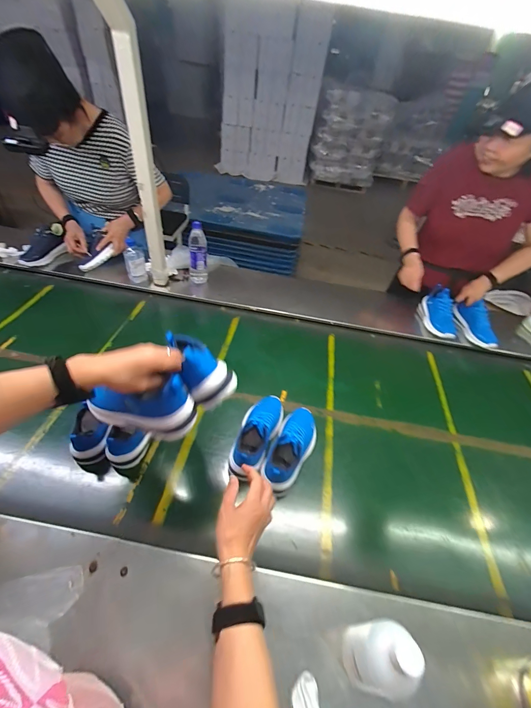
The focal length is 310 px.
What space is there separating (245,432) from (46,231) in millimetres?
1145

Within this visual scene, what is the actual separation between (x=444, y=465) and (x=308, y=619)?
0.499m

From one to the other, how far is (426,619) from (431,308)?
970 millimetres

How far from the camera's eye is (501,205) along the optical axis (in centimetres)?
103.0

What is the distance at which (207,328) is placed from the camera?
1.096m

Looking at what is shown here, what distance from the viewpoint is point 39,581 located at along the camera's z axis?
0.550 meters

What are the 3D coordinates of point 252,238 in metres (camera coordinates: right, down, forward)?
(-0.097, -0.846, 2.220)

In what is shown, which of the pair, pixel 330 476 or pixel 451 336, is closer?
pixel 330 476

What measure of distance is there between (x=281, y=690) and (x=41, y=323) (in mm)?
1145

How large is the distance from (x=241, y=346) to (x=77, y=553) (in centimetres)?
69.5

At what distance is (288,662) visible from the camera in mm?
511

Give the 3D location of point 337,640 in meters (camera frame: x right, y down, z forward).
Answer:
(0.123, 0.487, 0.540)

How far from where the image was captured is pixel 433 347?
1.126 m

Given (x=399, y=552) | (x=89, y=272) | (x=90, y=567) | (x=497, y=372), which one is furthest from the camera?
(x=89, y=272)

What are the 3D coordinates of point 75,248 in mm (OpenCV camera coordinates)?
(-707, -391, 1136)

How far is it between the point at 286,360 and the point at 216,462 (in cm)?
44.0

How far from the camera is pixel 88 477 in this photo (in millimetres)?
732

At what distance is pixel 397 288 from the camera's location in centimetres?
135.3

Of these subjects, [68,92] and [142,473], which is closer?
[142,473]

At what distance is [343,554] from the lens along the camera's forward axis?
0.639 meters

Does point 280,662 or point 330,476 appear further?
point 330,476

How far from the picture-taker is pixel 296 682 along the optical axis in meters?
0.492

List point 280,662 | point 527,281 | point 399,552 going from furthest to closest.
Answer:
point 527,281, point 399,552, point 280,662
